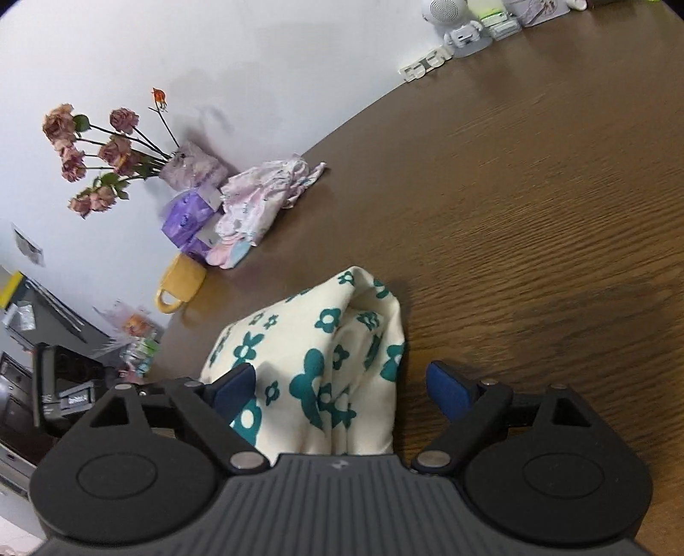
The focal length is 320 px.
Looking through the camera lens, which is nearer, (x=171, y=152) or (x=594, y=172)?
(x=594, y=172)

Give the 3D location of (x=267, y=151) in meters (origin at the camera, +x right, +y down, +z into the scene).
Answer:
(-0.186, -0.343, 0.731)

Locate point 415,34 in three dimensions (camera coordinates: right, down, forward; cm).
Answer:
(13.8, -47.9, 44.8)

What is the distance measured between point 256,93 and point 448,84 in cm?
44.0

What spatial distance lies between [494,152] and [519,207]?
0.252ft

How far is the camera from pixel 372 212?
1.003ft

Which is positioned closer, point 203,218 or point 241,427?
point 241,427

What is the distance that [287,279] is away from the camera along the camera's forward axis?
0.35 meters

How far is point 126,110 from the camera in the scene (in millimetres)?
502

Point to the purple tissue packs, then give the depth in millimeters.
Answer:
(188, 218), 637 millimeters

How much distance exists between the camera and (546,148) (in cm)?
18.6

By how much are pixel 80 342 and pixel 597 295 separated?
10.804 feet

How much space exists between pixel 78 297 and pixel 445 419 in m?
2.71

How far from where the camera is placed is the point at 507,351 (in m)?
0.14

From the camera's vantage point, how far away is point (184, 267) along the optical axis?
0.64m

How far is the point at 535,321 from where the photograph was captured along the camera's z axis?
135 mm

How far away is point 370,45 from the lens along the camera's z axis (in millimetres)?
485

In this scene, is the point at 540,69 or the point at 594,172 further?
the point at 540,69
